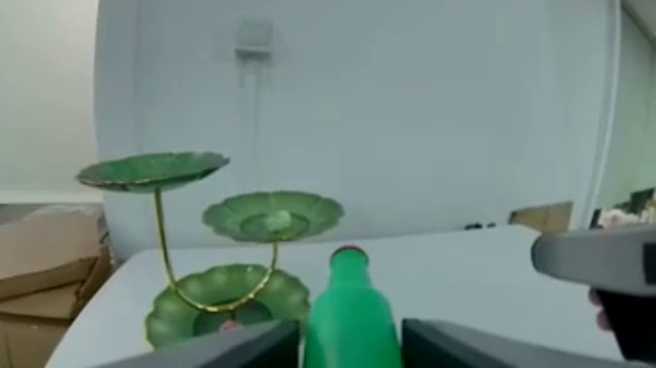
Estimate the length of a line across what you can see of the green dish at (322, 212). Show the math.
True size ~ 19.7 cm
Edge pixels: (203, 217), (341, 217)
Size in pixels = 341 - 203 = 138 px
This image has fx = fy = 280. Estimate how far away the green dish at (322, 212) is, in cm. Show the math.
Distance = focal length * true size / size in pixels = 280 * 19.7 / 138 = 40.0 cm
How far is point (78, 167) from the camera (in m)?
0.73
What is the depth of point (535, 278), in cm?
56.2
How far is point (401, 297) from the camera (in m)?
0.51
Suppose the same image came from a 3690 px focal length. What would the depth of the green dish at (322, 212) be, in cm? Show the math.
Distance = focal length * true size / size in pixels = 3690 * 19.7 / 138 = 526.8 cm
